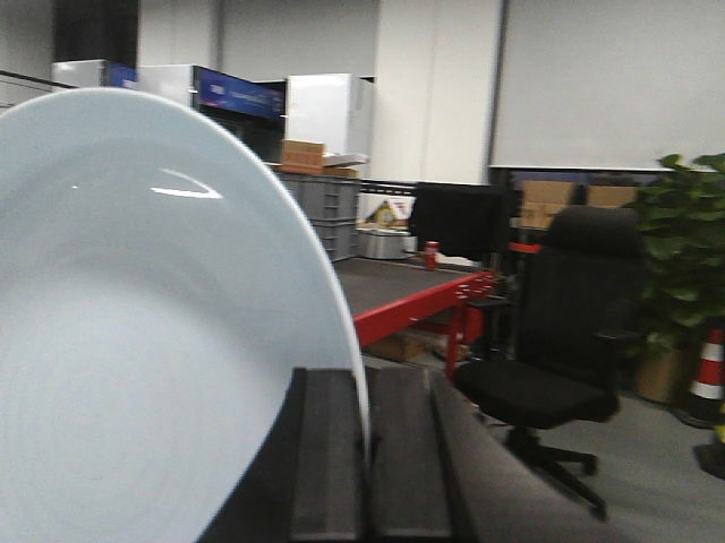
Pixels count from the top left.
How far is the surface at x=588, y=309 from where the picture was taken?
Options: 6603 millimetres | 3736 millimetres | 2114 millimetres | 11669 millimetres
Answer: 2114 millimetres
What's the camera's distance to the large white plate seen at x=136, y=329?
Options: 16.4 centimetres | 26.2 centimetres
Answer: 16.4 centimetres
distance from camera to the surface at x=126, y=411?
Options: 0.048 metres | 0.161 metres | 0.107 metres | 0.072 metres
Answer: 0.161 metres
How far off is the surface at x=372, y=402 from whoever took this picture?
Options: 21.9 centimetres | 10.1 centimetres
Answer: 10.1 centimetres
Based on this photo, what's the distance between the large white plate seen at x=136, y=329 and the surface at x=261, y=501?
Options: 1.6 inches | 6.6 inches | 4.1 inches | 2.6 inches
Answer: 4.1 inches
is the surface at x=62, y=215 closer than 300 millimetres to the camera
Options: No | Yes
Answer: Yes
